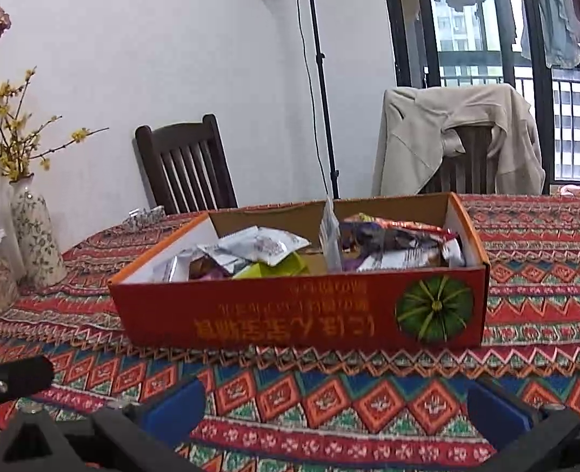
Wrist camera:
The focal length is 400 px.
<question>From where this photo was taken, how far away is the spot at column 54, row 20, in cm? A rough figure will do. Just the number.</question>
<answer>72</answer>
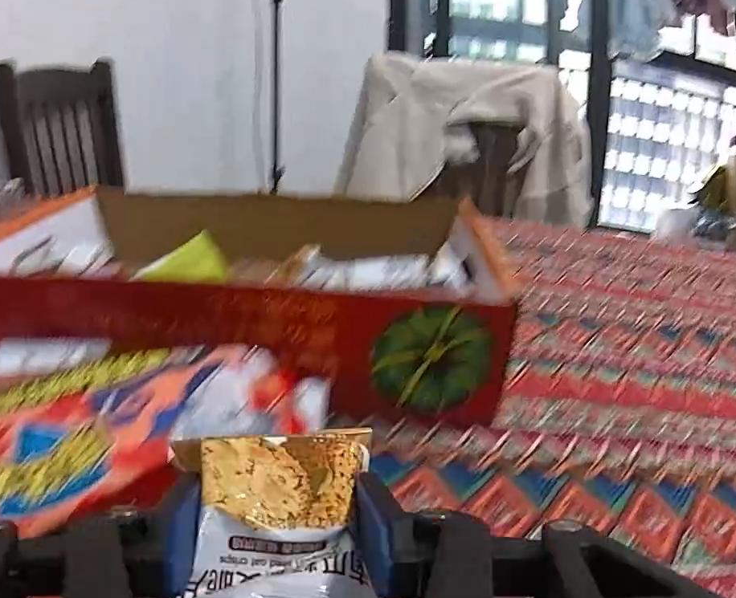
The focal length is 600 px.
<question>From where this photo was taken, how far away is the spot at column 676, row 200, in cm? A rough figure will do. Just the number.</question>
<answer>362</answer>
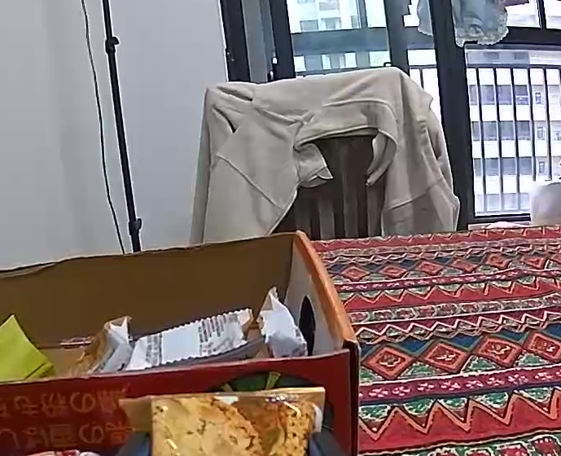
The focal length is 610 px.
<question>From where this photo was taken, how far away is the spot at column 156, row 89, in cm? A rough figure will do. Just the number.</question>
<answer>186</answer>
